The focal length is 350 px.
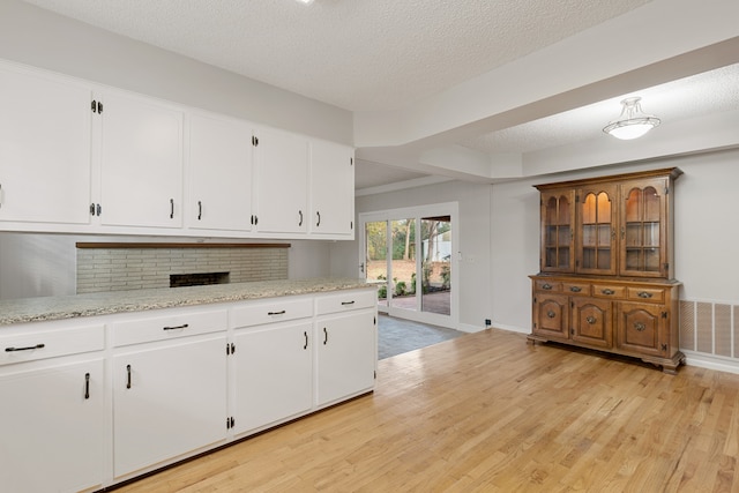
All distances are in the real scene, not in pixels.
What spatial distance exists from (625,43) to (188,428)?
3.34 m

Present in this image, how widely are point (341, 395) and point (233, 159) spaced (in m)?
2.00

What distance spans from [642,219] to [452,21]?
10.9 feet

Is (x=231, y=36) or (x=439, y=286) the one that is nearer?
(x=231, y=36)

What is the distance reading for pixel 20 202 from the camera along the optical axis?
6.00 ft

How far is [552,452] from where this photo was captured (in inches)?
88.4

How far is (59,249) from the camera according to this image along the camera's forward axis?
4.33 metres

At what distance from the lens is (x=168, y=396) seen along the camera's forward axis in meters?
2.03

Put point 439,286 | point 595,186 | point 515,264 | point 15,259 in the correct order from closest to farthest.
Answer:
point 15,259 < point 595,186 < point 515,264 < point 439,286

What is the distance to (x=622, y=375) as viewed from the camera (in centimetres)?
353

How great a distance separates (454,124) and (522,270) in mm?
3116

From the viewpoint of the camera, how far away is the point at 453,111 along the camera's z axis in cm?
289

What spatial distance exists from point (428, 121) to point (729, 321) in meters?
3.72

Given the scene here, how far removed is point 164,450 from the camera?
201cm

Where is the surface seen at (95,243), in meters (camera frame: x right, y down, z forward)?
(-3.68, -0.05, 4.75)

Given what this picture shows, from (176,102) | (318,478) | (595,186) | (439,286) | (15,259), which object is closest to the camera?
(318,478)

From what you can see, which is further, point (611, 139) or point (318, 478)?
point (611, 139)

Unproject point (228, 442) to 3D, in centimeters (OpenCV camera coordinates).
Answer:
(-91, 126, 228)

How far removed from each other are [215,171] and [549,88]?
230 centimetres

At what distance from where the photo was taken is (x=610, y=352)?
13.4ft

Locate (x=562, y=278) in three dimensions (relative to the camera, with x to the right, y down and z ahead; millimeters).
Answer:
(2376, 397, 4352)

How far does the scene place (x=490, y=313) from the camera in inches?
219

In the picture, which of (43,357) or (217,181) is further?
(217,181)
